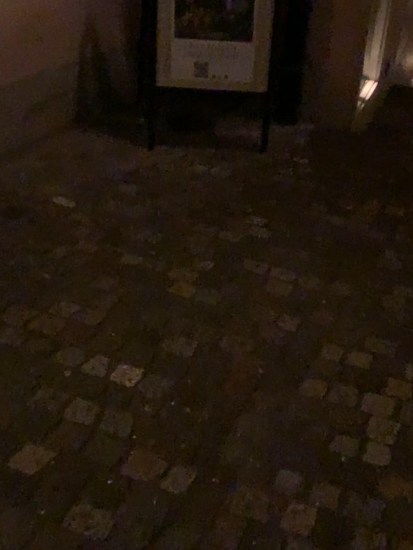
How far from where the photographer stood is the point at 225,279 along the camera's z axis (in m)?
2.55

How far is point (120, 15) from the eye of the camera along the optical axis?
3.76 m

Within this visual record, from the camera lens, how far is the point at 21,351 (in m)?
2.09

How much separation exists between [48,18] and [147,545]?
2.52m

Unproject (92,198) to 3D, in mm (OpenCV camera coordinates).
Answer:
(-469, -317, 3026)

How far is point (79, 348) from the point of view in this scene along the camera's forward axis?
2.13 metres

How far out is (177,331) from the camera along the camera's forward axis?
2251 mm

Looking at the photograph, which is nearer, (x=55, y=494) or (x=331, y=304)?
(x=55, y=494)

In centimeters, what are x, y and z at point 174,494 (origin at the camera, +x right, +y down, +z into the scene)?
(-7, 51, 168)

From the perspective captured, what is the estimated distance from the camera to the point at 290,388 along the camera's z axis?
2052 mm

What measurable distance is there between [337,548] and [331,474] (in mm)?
232

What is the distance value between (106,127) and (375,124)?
1679mm

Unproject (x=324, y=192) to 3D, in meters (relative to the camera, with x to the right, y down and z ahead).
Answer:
(0.55, -0.39, 3.38)

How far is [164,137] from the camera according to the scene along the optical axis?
3.79 metres

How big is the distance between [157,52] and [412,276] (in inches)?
65.8

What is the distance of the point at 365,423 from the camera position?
1933 mm

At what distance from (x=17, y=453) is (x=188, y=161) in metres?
2.06

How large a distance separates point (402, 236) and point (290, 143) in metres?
1.12

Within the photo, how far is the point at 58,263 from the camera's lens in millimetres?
2540
